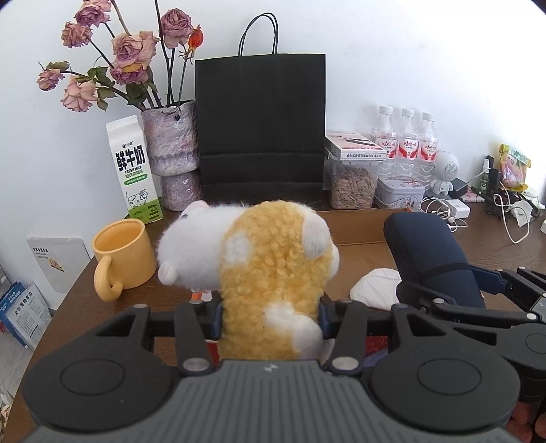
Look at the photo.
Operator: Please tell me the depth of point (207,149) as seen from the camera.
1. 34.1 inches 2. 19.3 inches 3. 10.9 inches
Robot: 2
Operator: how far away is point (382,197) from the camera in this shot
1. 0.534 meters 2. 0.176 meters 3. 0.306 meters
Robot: 1
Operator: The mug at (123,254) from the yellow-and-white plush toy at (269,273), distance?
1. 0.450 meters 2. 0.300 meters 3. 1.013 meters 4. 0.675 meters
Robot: 2
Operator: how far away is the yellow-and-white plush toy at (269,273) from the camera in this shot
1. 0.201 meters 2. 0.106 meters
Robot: 2
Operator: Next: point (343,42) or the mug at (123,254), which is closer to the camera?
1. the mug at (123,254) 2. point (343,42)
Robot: 1
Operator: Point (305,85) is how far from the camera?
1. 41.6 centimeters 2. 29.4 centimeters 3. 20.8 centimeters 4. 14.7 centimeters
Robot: 1
